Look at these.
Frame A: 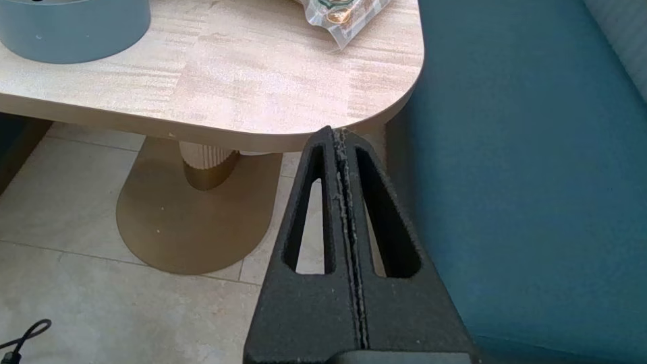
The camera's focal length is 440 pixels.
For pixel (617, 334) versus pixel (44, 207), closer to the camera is pixel (617, 334).
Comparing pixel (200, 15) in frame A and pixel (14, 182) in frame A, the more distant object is pixel (14, 182) in frame A.
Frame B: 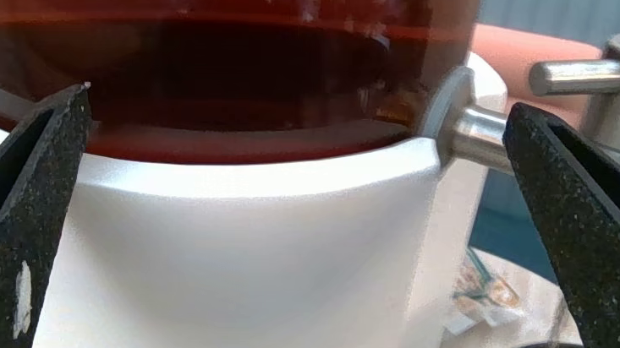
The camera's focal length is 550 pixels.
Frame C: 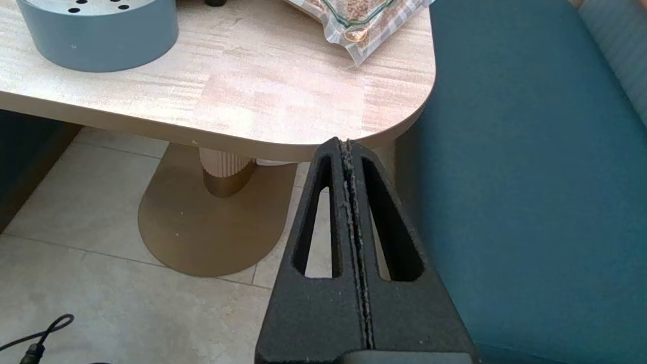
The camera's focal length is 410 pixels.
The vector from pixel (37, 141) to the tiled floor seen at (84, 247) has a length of 285 mm.
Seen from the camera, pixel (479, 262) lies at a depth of 634 mm.
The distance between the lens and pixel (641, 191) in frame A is 766 mm.
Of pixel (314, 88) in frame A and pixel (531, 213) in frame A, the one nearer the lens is pixel (314, 88) in frame A.
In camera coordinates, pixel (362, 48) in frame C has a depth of 365 mm.
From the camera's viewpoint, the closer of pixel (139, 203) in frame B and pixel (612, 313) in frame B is pixel (612, 313) in frame B.
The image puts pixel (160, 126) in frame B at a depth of 145 mm.
